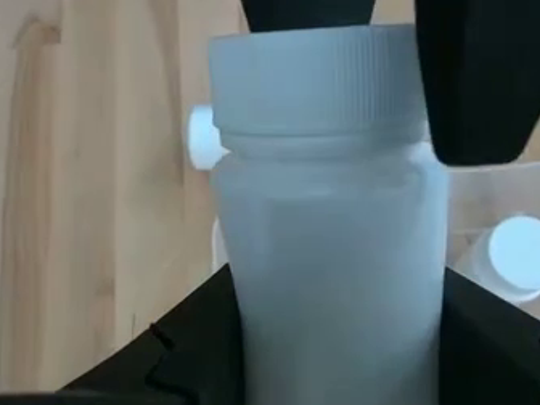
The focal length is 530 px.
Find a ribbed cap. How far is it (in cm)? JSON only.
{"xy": [304, 82], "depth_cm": 7.3}
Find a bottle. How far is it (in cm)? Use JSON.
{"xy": [328, 174], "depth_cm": 7.6}
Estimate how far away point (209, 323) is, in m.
0.077
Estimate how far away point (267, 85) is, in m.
0.075
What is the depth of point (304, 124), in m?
0.075
